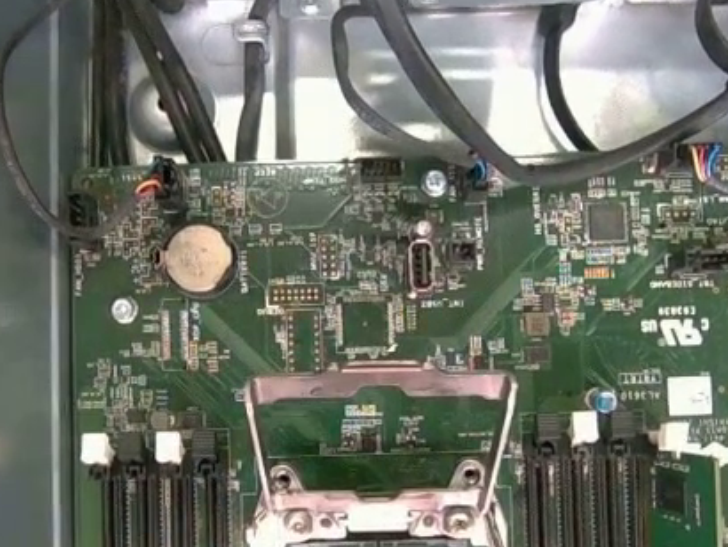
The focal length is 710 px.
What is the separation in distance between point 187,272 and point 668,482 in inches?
5.80

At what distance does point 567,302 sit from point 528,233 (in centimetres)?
2.4

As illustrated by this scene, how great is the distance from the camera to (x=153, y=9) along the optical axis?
0.23m

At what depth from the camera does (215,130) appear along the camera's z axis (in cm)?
23.4

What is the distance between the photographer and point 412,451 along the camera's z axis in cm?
20.5

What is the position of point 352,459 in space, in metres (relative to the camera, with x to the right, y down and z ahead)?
(-0.003, 0.055, 0.205)

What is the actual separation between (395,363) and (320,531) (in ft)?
0.17

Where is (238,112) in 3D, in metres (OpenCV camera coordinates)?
(-0.041, -0.053, 0.238)

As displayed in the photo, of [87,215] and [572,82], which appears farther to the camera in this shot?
[572,82]

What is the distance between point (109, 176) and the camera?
217 mm

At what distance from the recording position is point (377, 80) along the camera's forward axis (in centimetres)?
23.6

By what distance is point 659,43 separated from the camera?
0.785 feet

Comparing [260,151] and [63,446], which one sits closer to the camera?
[63,446]

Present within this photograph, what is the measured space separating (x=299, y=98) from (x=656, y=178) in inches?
4.52

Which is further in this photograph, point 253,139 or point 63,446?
point 253,139

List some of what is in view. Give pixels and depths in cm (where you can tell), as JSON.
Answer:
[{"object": "green motherboard", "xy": [641, 290], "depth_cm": 21.3}, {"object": "cpu cover", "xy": [384, 382]}]

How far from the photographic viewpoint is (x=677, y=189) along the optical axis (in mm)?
218

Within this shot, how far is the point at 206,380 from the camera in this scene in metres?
0.21
